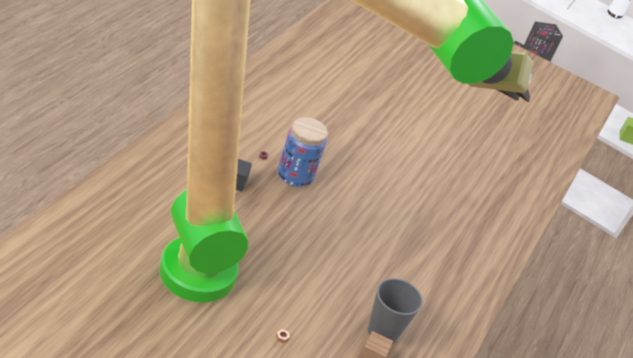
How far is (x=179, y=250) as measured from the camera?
62.78 inches

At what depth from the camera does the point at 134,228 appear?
5.432 ft

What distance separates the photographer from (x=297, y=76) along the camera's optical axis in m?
2.136

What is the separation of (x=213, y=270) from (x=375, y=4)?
0.537 meters

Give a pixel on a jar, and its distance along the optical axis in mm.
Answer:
[302,152], 1786 mm

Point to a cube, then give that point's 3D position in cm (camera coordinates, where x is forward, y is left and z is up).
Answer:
[376,347], at (154.1, -9.8, -27.5)

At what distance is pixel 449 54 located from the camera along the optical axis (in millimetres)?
1296

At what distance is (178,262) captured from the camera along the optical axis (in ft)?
5.163

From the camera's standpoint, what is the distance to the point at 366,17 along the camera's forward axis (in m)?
2.413

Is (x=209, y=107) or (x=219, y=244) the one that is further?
(x=219, y=244)

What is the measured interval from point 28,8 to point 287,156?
1930mm

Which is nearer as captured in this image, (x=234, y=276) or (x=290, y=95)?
(x=234, y=276)

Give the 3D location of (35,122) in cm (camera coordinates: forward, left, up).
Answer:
(293.3, 87.5, 17.6)

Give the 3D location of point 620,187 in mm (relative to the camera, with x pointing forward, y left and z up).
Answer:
(3479, -1123, -32)

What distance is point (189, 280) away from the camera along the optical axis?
155.1 centimetres

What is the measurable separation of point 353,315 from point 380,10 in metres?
0.597

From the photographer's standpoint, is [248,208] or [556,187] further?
[556,187]

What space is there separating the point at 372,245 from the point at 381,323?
0.802 feet

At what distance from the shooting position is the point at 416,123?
2116 mm
